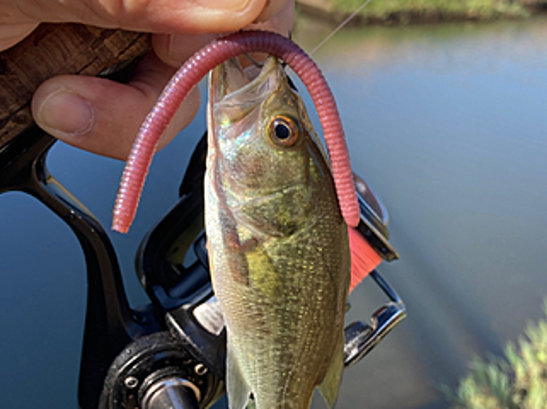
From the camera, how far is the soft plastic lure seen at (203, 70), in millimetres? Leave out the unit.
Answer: 167
